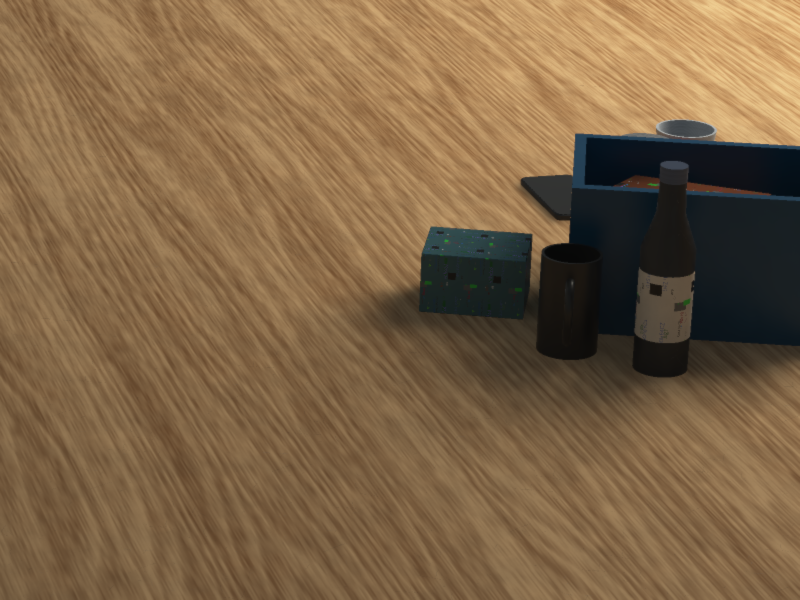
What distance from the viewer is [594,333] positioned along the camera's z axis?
3165 mm

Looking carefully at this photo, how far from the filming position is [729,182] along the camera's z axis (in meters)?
3.357

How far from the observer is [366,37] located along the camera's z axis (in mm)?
4339

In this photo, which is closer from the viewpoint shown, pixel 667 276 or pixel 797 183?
pixel 667 276

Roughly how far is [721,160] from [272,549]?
0.908 meters

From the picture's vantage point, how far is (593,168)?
3.364 m

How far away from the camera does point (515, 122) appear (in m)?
3.966

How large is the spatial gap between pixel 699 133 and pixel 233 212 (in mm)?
617

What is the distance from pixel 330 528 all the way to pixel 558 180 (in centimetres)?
107.4

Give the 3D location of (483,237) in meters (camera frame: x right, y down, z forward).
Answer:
(0.096, -0.071, 3.313)

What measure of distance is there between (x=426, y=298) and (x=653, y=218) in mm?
314

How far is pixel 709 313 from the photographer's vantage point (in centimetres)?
321.7

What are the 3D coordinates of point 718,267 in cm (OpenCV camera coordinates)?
(35.2, -3.6, 319.8)

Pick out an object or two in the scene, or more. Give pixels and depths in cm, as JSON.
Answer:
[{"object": "box", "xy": [475, 272], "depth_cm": 325.5}]

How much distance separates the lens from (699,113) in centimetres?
403.7

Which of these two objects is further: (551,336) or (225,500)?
(551,336)

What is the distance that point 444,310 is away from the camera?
327.6 cm

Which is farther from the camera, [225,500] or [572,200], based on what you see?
[572,200]
